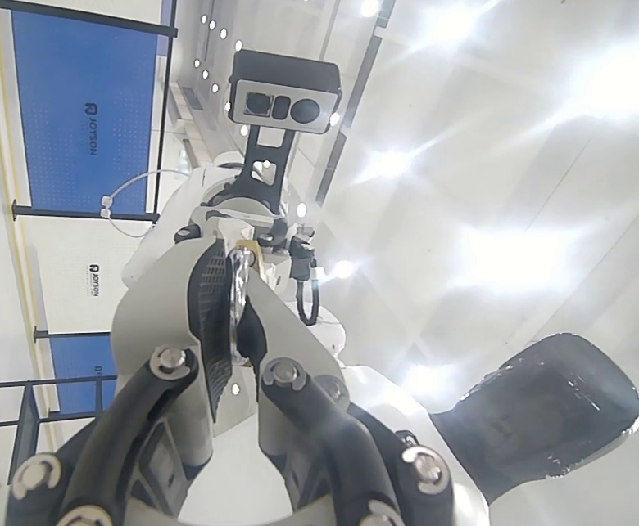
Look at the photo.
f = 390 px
Compute the depth of the surface at (591,323) in camera coordinates. Answer: 3.48m
The surface at (206,91) or the surface at (365,294): which one is nearer the camera? Answer: the surface at (365,294)
Who is nearer to the camera, the surface at (34,472) or the surface at (478,143)? Answer: the surface at (34,472)
How do the surface at (487,427) and the surface at (335,164) compare, which is closer to the camera? Answer: the surface at (487,427)
